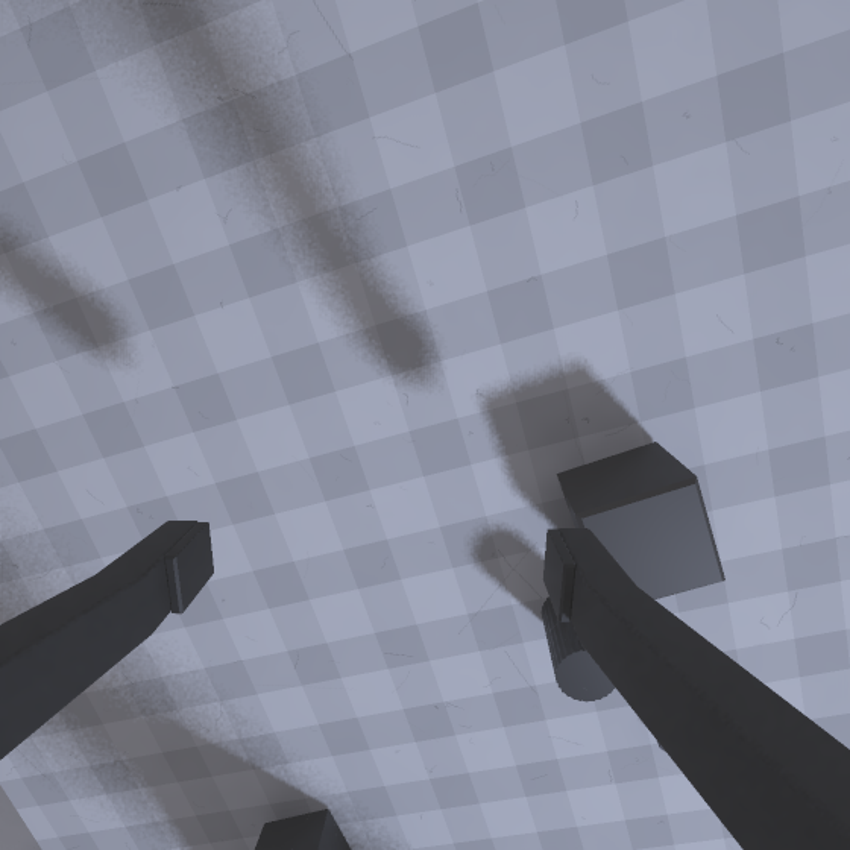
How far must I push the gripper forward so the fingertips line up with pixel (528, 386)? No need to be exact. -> ~2 inches
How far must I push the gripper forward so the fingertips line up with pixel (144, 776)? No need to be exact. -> ~2 inches
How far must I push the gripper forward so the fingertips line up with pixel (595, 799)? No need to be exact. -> ~2 inches
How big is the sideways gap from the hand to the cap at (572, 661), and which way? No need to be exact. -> 2 inches to the right
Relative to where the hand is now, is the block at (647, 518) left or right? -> Right
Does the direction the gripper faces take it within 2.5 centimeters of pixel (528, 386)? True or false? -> False
